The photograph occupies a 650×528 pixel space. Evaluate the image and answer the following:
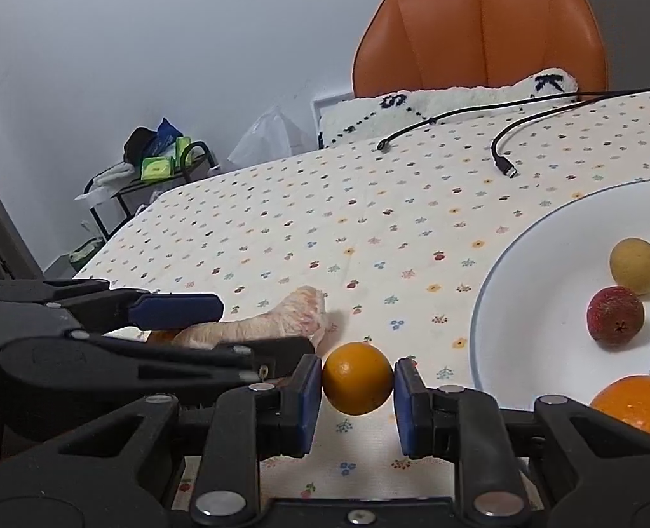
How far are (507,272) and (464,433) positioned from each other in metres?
0.13

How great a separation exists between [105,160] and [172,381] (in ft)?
7.52

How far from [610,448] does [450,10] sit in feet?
2.86

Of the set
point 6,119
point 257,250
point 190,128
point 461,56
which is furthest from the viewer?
point 6,119

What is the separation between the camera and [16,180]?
2.34m

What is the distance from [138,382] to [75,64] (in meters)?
2.25

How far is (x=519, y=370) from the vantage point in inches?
6.64

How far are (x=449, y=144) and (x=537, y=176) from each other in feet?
0.40

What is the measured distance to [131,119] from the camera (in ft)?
6.42

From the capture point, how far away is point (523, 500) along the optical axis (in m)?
0.06

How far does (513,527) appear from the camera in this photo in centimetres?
5.1

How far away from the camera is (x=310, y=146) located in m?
1.72

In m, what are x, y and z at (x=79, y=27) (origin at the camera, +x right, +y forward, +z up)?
(-1.126, 1.731, 1.045)

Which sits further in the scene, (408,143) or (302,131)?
(302,131)

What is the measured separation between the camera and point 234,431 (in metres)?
0.08

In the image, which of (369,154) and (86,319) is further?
(369,154)

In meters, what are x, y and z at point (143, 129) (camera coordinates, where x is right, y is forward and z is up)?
(-0.782, 1.866, 0.563)

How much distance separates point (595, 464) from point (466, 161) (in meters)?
0.36

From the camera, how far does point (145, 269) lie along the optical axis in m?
0.42

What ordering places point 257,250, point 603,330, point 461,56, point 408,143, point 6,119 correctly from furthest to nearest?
point 6,119
point 461,56
point 408,143
point 257,250
point 603,330

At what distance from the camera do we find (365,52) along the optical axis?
0.83 m

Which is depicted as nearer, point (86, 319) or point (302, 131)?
point (86, 319)

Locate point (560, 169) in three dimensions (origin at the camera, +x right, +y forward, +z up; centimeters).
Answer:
(17.8, 32.4, 7.1)
